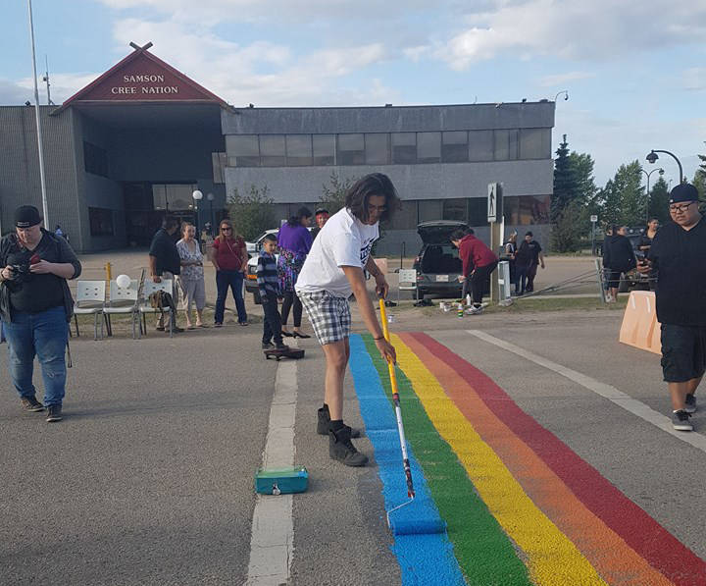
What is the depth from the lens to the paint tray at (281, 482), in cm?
383.4
